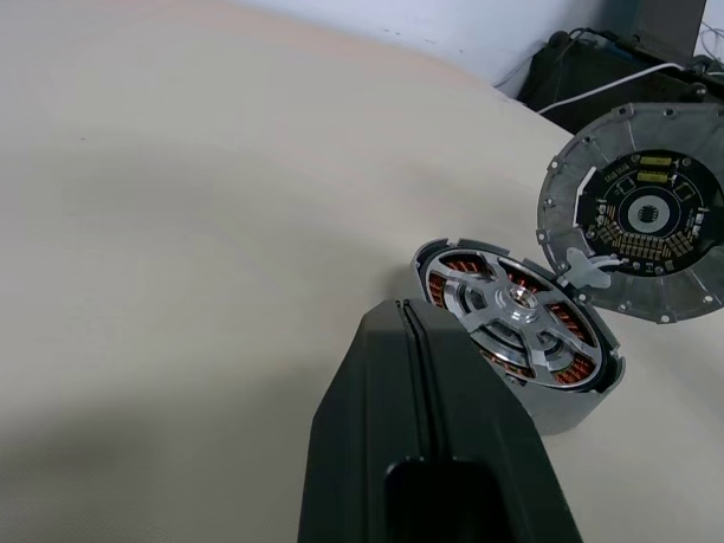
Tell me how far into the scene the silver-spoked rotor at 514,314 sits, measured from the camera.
I'd estimate 19.1cm.

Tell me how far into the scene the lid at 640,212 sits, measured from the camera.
I'd estimate 19.3cm.

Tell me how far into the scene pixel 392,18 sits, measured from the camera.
I'd estimate 80.1cm.

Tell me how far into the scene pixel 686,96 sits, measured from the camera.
I'd estimate 82.9cm.

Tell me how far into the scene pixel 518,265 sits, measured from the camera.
I'd estimate 21.9cm.

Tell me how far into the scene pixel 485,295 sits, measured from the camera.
I'd estimate 19.6cm.

